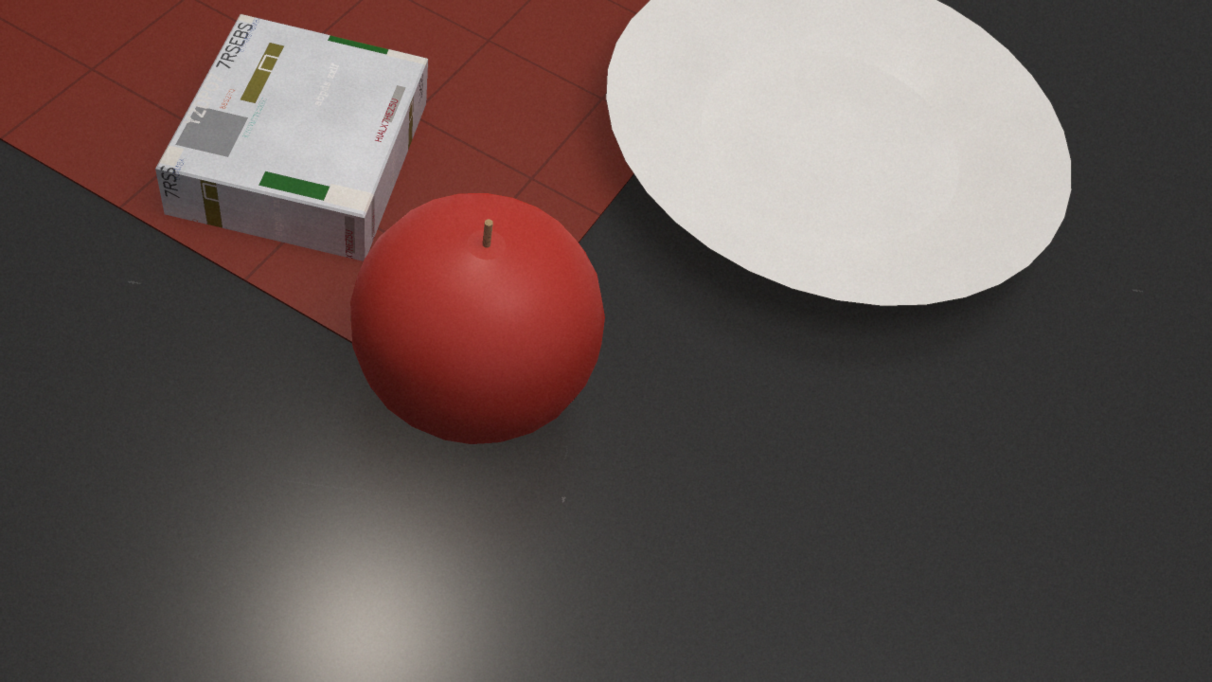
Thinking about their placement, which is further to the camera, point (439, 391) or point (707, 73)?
point (707, 73)

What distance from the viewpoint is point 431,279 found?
0.38m

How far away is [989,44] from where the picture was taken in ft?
1.86

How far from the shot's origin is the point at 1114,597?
43.6cm

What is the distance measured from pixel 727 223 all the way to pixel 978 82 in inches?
5.94

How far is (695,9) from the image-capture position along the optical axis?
0.56 m

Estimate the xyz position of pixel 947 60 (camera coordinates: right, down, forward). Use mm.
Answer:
(151, -124, 567)

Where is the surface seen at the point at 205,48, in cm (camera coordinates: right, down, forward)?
(-16.2, -11.9, 52.2)

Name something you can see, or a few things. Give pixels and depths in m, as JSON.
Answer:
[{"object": "plate", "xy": [842, 143], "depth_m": 0.538}]

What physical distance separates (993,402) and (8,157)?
37.6 centimetres

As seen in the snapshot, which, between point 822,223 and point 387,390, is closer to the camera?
point 387,390

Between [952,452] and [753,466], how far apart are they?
7.5 cm

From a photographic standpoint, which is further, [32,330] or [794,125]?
[794,125]

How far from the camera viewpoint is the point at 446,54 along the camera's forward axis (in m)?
0.54

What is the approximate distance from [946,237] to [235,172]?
0.27m

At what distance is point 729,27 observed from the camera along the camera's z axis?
561mm

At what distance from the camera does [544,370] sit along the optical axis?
0.39 meters

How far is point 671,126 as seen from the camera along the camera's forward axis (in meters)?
0.52
